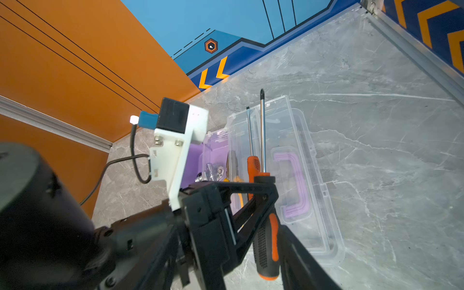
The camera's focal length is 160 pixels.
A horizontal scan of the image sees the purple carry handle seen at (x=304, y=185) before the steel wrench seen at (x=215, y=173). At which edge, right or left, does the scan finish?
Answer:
left
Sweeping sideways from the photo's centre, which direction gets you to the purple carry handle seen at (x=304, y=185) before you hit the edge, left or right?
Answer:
right
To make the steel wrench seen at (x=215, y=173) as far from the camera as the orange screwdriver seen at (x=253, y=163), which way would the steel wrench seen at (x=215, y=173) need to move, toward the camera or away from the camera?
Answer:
toward the camera
